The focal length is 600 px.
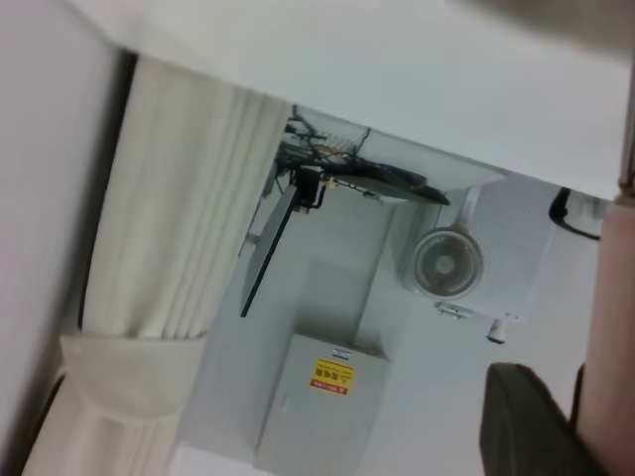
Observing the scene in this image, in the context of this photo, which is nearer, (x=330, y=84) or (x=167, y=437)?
(x=330, y=84)

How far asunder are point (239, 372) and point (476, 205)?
4.618 feet

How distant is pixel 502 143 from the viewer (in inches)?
21.33

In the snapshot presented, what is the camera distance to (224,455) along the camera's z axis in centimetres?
303.3

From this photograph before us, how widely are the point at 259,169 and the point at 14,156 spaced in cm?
34.4

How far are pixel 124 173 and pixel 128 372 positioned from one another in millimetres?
231

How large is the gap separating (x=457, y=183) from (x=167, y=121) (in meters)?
0.860

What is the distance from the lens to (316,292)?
302.4 cm

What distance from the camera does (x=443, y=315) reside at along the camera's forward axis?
9.977 ft

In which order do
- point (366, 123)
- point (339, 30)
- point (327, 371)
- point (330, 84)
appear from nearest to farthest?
point (339, 30)
point (330, 84)
point (366, 123)
point (327, 371)

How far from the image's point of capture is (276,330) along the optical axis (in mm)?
3022

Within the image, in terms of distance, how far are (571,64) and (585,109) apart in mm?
72

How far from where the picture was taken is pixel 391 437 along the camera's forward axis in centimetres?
304.9

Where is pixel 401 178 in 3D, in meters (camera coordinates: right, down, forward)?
(0.228, -0.165, 1.545)

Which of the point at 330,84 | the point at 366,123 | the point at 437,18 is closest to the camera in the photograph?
the point at 437,18

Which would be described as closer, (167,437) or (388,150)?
(167,437)

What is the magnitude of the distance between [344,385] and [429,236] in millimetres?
955

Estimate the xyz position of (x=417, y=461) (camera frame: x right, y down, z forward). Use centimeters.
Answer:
(52.8, 110.1, 305.8)

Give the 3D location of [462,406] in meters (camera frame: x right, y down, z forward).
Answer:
(0.758, 0.821, 3.058)

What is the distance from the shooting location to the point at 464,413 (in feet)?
10.038

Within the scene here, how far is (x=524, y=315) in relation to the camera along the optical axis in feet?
9.202

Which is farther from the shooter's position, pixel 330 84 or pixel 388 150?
pixel 388 150

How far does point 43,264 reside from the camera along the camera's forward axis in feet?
2.137
